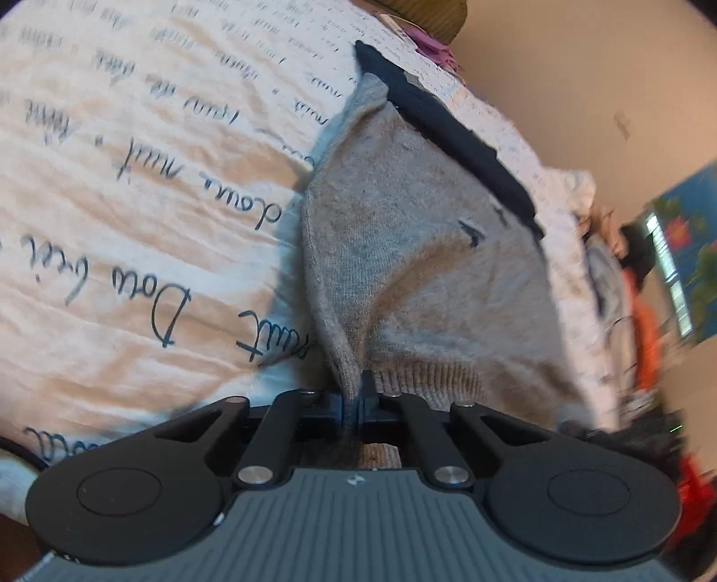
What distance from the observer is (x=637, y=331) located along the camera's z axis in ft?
2.59

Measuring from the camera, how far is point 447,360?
18.9 cm

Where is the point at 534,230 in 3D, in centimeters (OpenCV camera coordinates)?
(30.5, -11.8, 49.4)

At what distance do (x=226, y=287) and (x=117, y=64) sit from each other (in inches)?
6.80

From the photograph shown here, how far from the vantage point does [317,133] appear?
0.752ft

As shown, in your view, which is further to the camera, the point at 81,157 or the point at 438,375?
the point at 438,375

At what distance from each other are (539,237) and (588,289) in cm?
33.3

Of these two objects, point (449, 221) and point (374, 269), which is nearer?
point (374, 269)

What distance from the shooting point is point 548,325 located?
376 mm

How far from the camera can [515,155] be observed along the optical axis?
0.71m

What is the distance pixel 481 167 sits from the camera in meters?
0.43

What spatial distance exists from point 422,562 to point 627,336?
97.2 cm

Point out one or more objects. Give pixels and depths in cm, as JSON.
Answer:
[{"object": "grey sweater", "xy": [426, 251], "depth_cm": 22.1}]

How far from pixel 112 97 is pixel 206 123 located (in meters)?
0.06

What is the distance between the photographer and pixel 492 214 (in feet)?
1.32

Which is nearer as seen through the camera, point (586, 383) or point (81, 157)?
point (81, 157)

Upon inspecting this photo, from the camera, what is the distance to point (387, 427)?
0.311ft

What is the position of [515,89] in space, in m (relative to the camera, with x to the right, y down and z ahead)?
(1.085, -1.414, 1.712)
